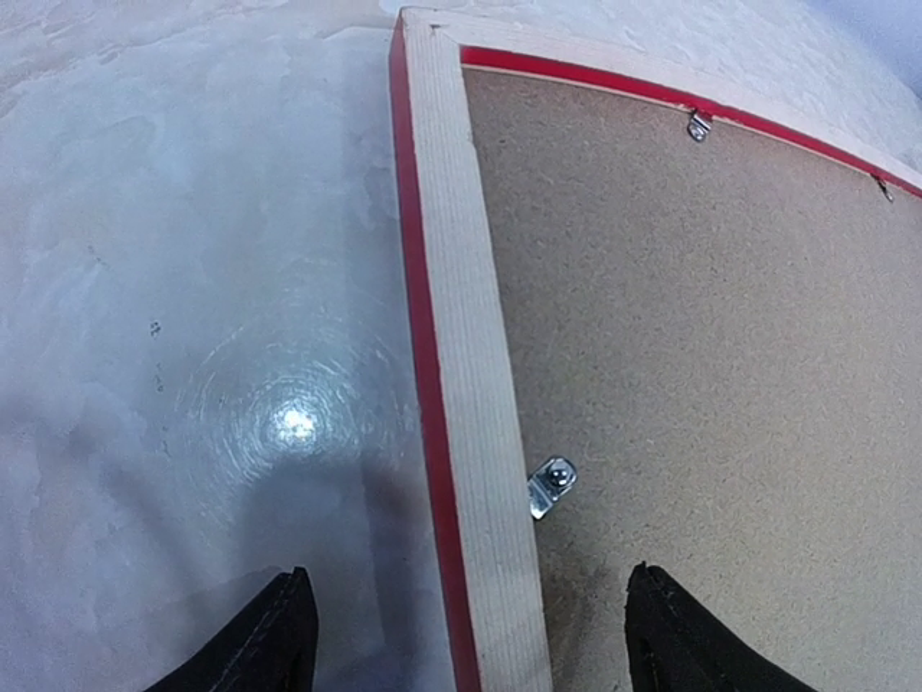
Operator: How far ahead of the fingertips, along the gripper's axis, is the small metal clip, in inches?
Robot: I'd say 1.0 in.
Operator: Robot, is the board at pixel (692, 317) under 6.8 in from your finger tips? Reply YES or NO.
Robot: YES
Operator: Is the rail positioned less than 1 in from the arm's fingertips? Reply YES or NO.
Robot: NO
Operator: For the small metal clip, what's the left/right correction for the gripper, in inches?
Robot: Something like 0.8 in to the right.
Operator: Need the vertical delta between the gripper's pointing axis and the small metal clip in tool coordinates. Use inches.
Robot: Roughly 0.4 in up.
